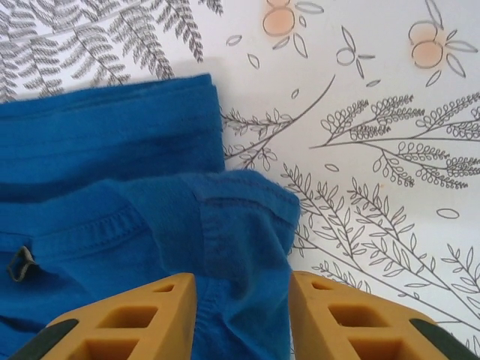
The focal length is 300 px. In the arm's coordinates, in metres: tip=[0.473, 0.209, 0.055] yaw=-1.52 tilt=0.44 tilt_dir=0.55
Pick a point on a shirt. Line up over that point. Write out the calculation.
Shirt: at (233, 226)
Spot straight below the gripper: (249, 274)
Offset right in the picture ≈ -0.005 m
Offset up in the picture ≈ 0.016 m
Picture right, in the arm's axes = (cos(yaw), sin(yaw)) = (cos(-1.52), sin(-1.52)) = (0.051, -0.999)
Picture up, in the arm's axes = (-sin(yaw), cos(yaw)) = (0.999, 0.051)
Move = offset right × picture right + offset up × picture up = -0.005 × (0.051, -0.999) + 0.016 × (0.999, 0.051) = (0.016, 0.006) m
New position = tip + move = (0.473, 0.209) + (0.016, 0.006) = (0.489, 0.215) m
Length of the move = √(0.016² + 0.006²) = 0.017 m
Lined up before the move (within 0.02 m)? 0.017 < 0.02, so yes
